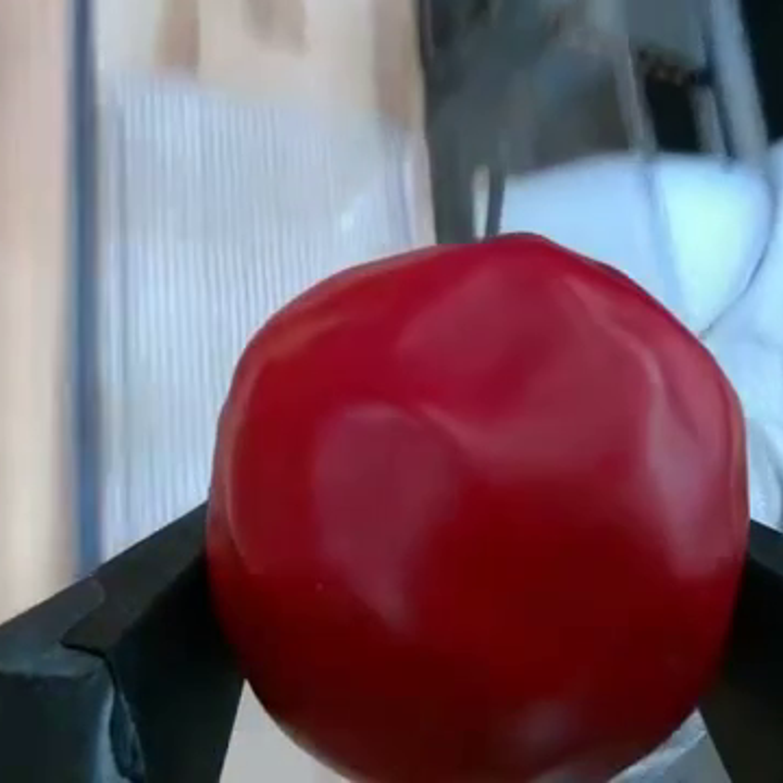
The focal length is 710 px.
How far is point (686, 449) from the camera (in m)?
0.069
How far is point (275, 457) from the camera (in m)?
0.071
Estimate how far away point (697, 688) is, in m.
0.074
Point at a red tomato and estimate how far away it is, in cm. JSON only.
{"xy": [479, 518], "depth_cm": 6.7}
